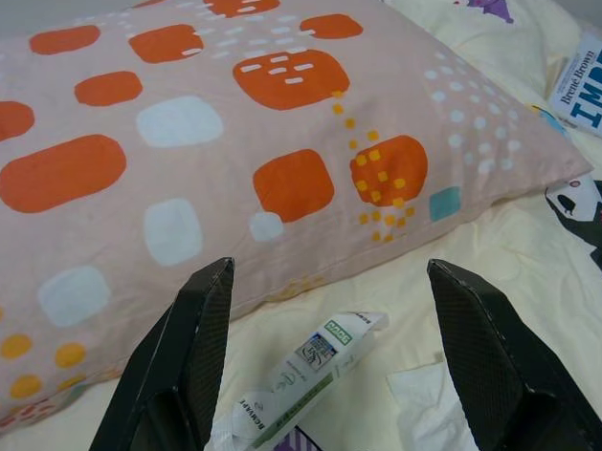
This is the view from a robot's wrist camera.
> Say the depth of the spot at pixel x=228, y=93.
11.9 in.
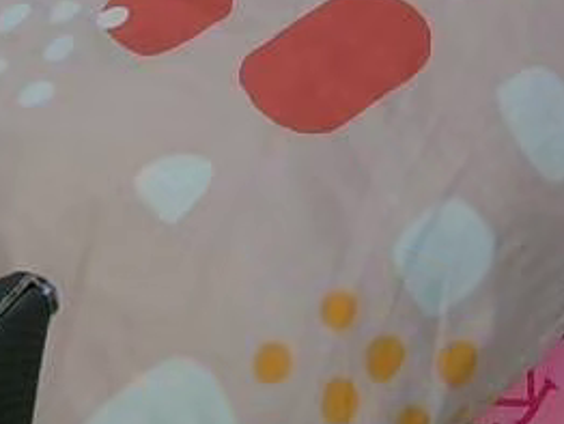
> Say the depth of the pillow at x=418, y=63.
12.9 in.
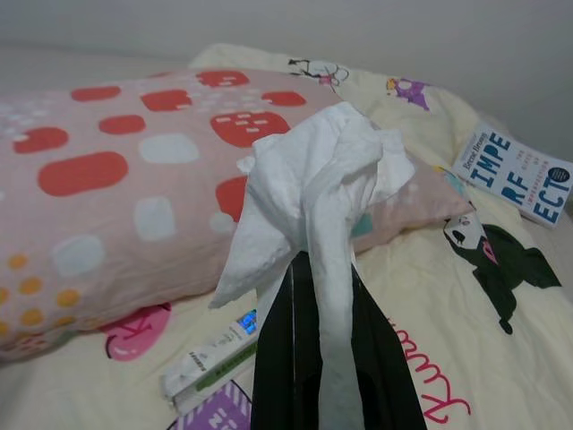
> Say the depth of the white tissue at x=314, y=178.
4.0 in.
